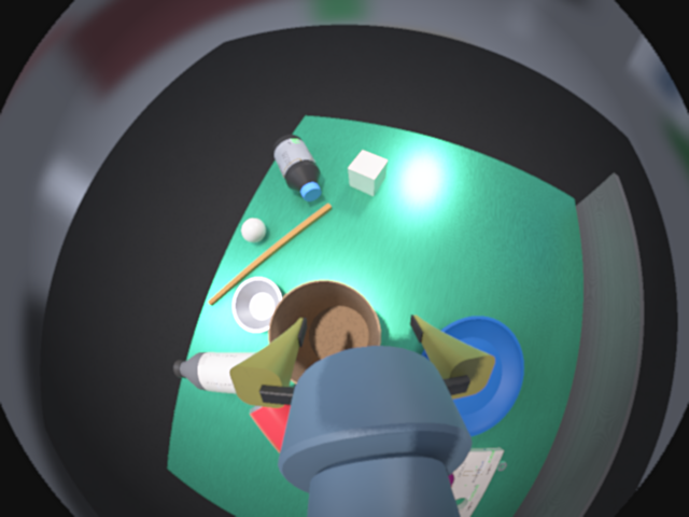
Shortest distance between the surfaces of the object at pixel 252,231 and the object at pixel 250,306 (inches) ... 2.5 inches
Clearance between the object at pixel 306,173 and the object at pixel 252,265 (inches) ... 0.7 inches
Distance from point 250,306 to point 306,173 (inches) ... 8.8 inches
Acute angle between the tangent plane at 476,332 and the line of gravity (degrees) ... 61 degrees
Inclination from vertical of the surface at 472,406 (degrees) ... 89 degrees
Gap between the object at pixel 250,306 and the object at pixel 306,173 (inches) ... 5.4 inches
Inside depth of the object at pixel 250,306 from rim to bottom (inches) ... 0.8 inches
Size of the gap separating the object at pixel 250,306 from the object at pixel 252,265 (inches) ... 1.0 inches
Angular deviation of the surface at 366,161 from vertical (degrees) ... 90 degrees
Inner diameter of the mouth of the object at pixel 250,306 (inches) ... 2.9 inches
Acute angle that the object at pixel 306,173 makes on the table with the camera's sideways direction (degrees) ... 64 degrees
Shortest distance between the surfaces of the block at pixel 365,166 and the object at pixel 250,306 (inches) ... 8.2 inches
